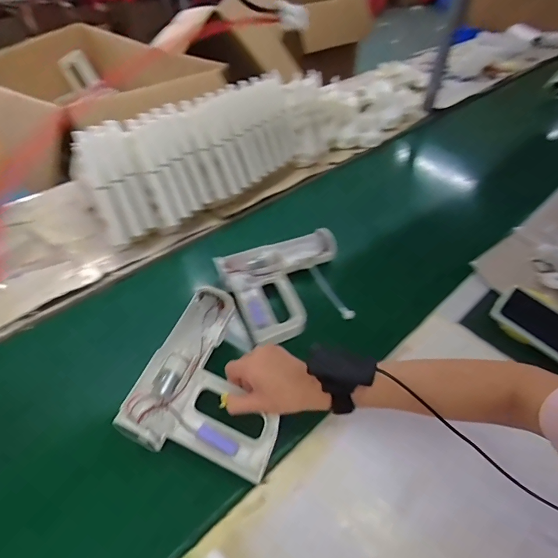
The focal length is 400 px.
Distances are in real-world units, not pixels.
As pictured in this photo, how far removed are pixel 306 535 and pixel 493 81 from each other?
1.277 m

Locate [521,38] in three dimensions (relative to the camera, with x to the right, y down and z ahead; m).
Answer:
(0.797, -0.791, 1.304)

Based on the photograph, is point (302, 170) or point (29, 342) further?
point (302, 170)

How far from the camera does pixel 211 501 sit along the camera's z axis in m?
0.701

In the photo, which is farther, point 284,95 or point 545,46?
point 545,46

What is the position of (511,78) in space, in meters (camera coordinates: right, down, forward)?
(0.650, -0.561, 1.109)

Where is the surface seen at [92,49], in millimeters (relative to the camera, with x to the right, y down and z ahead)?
(-694, -855, 1473)

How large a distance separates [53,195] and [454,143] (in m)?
1.141

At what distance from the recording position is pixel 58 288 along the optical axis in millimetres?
640

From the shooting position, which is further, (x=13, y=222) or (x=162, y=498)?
(x=13, y=222)

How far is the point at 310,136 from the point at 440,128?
0.458m

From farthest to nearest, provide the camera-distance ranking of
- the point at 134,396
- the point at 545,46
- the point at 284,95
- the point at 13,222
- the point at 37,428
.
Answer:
the point at 545,46, the point at 284,95, the point at 13,222, the point at 37,428, the point at 134,396

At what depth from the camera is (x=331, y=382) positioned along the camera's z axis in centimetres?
41.7

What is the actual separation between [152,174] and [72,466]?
0.506 meters

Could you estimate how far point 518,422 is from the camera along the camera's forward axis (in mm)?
382

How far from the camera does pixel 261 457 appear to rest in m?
0.448

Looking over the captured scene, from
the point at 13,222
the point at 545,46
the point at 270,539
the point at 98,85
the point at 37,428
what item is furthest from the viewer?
the point at 98,85

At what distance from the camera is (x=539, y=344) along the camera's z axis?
1.848 ft

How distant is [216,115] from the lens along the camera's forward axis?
0.803m

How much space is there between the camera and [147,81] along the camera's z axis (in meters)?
1.416

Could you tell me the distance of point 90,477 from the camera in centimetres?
64.5

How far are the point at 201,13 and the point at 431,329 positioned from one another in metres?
1.511

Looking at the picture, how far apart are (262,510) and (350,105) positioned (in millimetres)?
982
